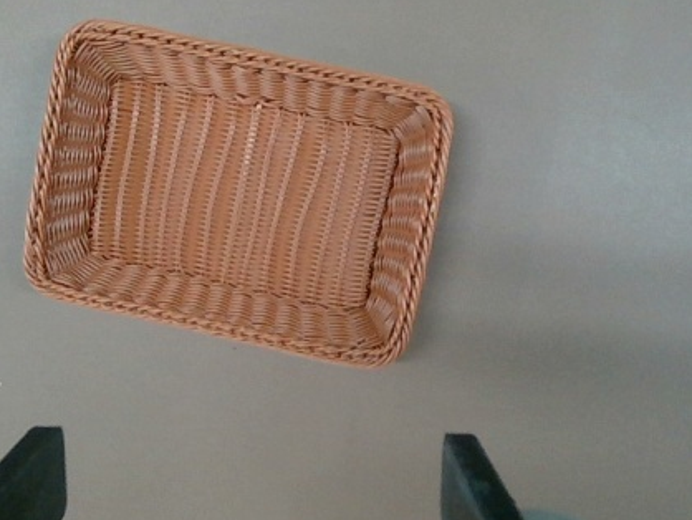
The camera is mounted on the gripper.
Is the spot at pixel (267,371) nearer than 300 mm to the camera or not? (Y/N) N
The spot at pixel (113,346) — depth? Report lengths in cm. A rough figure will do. 61 cm
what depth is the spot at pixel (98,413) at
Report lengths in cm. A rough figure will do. 62 cm
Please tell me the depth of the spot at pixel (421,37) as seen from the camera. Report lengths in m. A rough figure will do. 0.59 m
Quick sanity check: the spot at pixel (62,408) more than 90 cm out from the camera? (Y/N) N
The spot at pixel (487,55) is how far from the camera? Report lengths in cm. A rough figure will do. 60 cm
